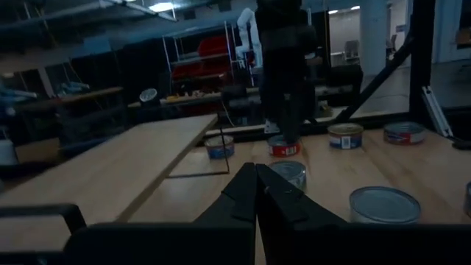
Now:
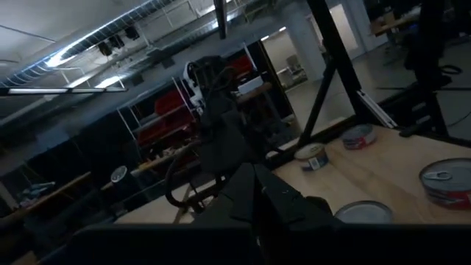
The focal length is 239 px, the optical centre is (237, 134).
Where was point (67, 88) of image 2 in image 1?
[122, 0]
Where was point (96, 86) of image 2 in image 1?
[150, 7]
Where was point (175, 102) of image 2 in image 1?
[219, 48]
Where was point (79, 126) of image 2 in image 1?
[123, 41]
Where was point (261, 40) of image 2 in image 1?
[328, 12]
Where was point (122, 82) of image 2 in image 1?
[174, 11]
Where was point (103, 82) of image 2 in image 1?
[157, 5]
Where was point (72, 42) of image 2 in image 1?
out of view
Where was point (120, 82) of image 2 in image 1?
[173, 10]
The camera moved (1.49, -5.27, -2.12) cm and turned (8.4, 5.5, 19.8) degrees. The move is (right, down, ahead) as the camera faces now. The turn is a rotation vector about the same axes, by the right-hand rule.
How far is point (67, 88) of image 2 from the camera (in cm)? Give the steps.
Match in image 1: (122, 0)
Lens distortion: small
Corrected for the turn = (122, 0) rotated by (-8.4, -5.5, -19.8) degrees = (67, 85)
Parallax in y = 85 - 88 = -3 px, too small to triangulate
Estimated depth ≈ 378.8 cm
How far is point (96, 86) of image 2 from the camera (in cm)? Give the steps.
Match in image 1: (150, 7)
Lens distortion: small
Corrected for the turn = (150, 7) rotated by (-8.4, -5.5, -19.8) degrees = (97, 83)
Parallax in y = 83 - 86 = -3 px, too small to triangulate
Estimated depth ≈ 417.0 cm
